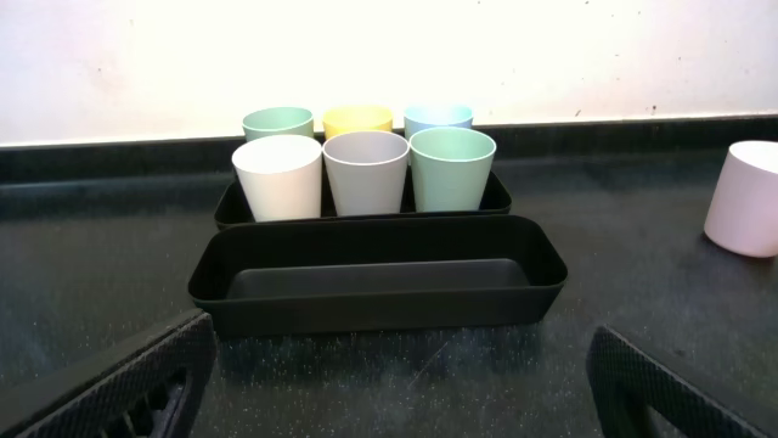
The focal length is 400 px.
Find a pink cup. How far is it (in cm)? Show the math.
Location: (751, 198)
Endpoints: (740, 141), (740, 253)
Apparent size = 253 − 141 = 112 px
Real size ≈ 10.2 cm
Depth = focal length × real size ÷ apparent size = 400 × 10.2 ÷ 112 = 36.4 cm
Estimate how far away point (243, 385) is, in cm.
25.9
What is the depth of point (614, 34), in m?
0.489
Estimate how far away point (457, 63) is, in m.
0.490
